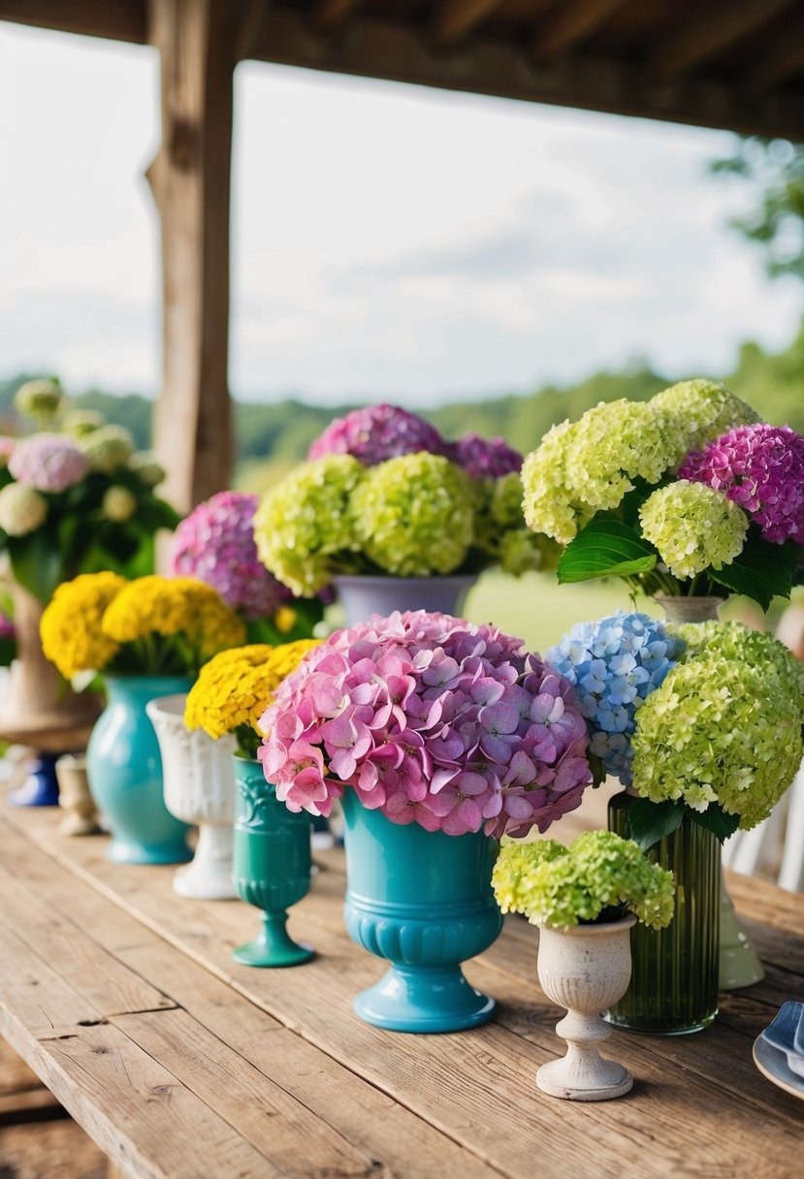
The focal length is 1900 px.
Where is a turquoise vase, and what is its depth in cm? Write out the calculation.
Pixel: (420, 920)
Opposite edges: (349, 790), (441, 1031)
Apparent span = √((441 − 349)² + (1031 − 790)²) = 258 px
Actual span ≈ 20.1 cm
Depth = focal length × actual span / apparent span = 1900 × 20.1 / 258 = 148.0 cm
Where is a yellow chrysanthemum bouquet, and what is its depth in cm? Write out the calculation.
Pixel: (137, 626)
Opposite edges: (40, 626), (243, 626)
Apparent span = 243 − 40 = 203 px
Actual span ≈ 20.7 cm
Depth = focal length × actual span / apparent span = 1900 × 20.7 / 203 = 193.7 cm
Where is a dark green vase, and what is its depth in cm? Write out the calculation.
Pixel: (679, 944)
Opposite edges: (670, 1035), (684, 819)
Apparent span = √((684 − 670)² + (1035 − 819)²) = 216 px
Actual span ≈ 16.9 cm
Depth = focal length × actual span / apparent span = 1900 × 16.9 / 216 = 148.7 cm
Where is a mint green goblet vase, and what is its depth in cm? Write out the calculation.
Pixel: (268, 866)
Opposite edges: (258, 762), (279, 965)
Apparent span = √((279 − 258)² + (965 − 762)²) = 204 px
Actual span ≈ 17.6 cm
Depth = focal length × actual span / apparent span = 1900 × 17.6 / 204 = 163.9 cm
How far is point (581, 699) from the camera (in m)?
1.450
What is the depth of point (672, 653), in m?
1.452
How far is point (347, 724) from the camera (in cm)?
139.1
